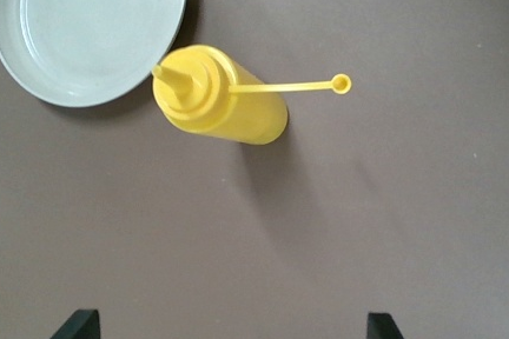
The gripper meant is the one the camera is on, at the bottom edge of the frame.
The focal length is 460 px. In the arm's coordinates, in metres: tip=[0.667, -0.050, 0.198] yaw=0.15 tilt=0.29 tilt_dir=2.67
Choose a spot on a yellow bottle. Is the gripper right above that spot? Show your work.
Yellow bottle: at (196, 75)
Going straight down, the gripper lands at: (313, 244)
Error right in the image ≈ -0.038 m
Error up in the image ≈ 0.104 m
Image right, in the arm's axes = (cos(yaw), sin(yaw)) = (cos(0.15), sin(0.15)) = (0.989, 0.149)
Image up, in the arm's axes = (-sin(yaw), cos(yaw)) = (-0.149, 0.989)
Move = error right × image right + error up × image up = -0.038 × (0.989, 0.149) + 0.104 × (-0.149, 0.989) = (-0.053, 0.097) m
New position = tip + move = (0.667, -0.050) + (-0.053, 0.097) = (0.614, 0.047) m
Distance to move = √((-0.053)² + 0.097²) = 0.111 m
Lined up (within 0.02 m)? 0.111 ≥ 0.02, so no
